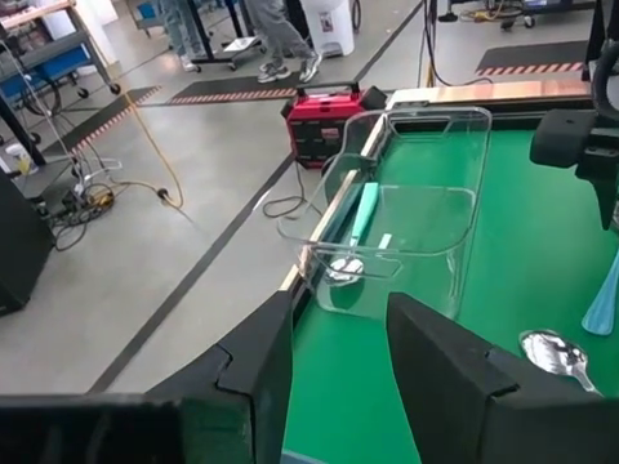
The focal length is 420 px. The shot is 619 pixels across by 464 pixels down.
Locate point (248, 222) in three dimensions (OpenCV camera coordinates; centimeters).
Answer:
(-31.4, -4.9, 213.4)

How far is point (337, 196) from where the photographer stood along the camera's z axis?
56.9 cm

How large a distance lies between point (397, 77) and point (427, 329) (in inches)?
131.08

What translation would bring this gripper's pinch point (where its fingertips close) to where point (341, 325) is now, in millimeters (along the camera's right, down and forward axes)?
(23, 73, 305)

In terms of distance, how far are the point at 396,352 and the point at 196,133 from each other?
130.81 inches

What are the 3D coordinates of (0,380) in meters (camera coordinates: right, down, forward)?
(-1.250, 0.603, 1.646)

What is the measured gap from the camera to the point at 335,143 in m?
2.150

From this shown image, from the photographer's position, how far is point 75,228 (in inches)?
98.24

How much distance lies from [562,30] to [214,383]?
3.887 metres

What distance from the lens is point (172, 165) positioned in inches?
112.51

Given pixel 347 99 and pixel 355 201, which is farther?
pixel 347 99

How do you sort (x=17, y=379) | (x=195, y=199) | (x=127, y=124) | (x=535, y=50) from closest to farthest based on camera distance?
1. (x=17, y=379)
2. (x=195, y=199)
3. (x=535, y=50)
4. (x=127, y=124)

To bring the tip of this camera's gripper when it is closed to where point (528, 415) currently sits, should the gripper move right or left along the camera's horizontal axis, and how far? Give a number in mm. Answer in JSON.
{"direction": "right", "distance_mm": 19}

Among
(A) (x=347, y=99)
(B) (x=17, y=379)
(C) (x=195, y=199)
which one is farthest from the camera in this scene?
(C) (x=195, y=199)

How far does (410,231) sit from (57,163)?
3.298m

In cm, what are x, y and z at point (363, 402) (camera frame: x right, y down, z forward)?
(4.4, 14.2, 34.6)

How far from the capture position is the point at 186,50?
4514mm

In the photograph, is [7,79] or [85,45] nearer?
[7,79]

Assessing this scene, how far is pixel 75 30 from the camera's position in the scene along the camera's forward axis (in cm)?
407.3

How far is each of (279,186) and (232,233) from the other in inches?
16.59

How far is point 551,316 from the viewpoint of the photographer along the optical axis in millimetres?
368

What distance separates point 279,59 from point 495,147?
3759 mm

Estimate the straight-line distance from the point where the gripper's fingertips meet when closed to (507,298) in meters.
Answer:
0.339

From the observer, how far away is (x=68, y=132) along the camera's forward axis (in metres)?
3.828

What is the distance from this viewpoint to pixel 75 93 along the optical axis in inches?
178.52

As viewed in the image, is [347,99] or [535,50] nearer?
[347,99]

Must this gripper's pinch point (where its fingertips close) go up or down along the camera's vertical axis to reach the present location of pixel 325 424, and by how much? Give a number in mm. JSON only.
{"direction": "down", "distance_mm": 137}
